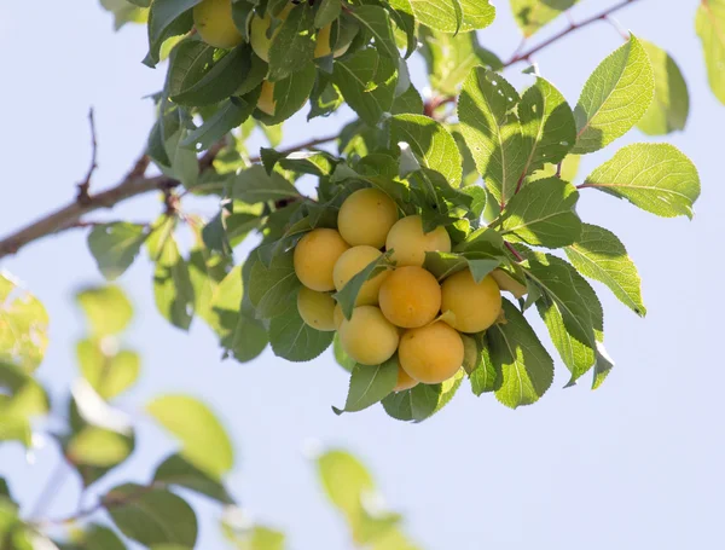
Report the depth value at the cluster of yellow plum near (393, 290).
Roughly 0.616 meters.

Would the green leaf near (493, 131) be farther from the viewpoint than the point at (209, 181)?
No

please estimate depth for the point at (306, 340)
Roughly 0.713 meters.

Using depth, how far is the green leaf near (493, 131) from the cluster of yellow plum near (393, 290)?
Somewhere around 0.095 meters.

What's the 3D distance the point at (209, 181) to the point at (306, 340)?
~0.206 meters

